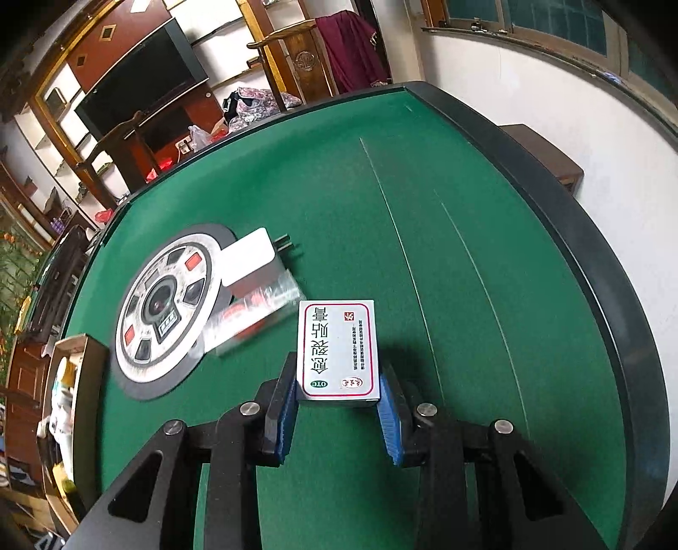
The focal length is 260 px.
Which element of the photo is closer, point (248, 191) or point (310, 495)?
point (310, 495)

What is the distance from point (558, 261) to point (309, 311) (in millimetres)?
193

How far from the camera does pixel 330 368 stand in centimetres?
10.5

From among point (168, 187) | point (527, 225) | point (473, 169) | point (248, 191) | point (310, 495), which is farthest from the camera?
point (168, 187)

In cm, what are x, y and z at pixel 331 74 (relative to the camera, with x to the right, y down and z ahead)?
(-1.3, -89.7, 79.5)

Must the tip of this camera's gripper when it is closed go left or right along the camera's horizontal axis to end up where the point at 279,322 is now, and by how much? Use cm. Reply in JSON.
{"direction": "left", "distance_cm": 4.2}

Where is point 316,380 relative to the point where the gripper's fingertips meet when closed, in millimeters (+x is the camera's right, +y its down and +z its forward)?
(-9, 0, -26)

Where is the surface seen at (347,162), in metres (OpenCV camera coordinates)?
(0.015, -0.154, 0.282)

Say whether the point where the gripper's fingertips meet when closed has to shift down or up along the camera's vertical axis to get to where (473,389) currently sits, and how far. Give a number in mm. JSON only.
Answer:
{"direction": "down", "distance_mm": 21}

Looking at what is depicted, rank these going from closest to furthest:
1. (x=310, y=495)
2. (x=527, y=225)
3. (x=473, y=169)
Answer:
(x=310, y=495) → (x=527, y=225) → (x=473, y=169)

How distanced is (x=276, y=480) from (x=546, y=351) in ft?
0.63

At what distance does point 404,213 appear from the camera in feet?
0.70

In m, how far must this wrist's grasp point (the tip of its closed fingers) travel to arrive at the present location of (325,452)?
0.06

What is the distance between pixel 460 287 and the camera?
165 mm

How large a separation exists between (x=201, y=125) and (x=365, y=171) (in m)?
2.17

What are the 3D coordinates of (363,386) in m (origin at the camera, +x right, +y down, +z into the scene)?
(0.012, 0.039, 0.102)

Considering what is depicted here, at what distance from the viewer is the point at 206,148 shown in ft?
1.60

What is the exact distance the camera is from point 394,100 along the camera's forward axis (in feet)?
1.22

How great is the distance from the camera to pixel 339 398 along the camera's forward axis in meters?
0.10

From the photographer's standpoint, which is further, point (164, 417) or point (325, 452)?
point (164, 417)

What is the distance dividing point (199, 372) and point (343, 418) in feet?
0.41

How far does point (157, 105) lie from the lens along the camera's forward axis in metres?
1.29

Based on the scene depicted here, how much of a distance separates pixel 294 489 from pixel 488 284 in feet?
0.61

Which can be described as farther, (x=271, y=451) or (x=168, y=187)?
(x=168, y=187)

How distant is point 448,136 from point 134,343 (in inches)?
17.98

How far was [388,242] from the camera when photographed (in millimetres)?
202

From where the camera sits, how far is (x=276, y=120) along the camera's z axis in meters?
0.44
